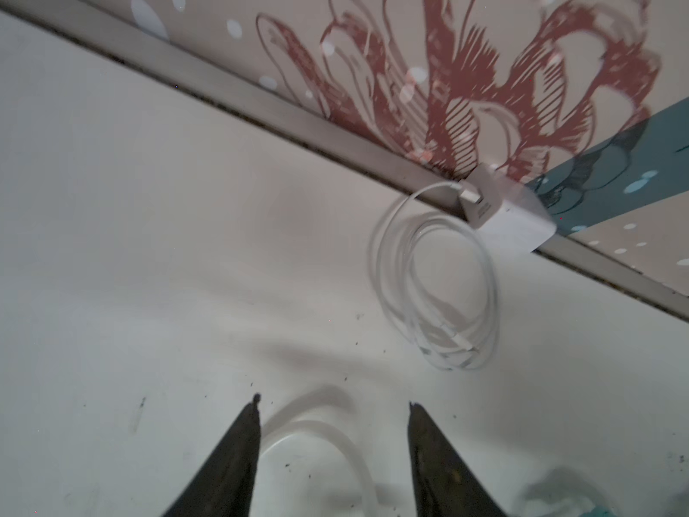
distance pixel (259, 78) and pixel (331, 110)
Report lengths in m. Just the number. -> 0.052
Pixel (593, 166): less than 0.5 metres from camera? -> yes
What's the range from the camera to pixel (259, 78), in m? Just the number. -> 0.191
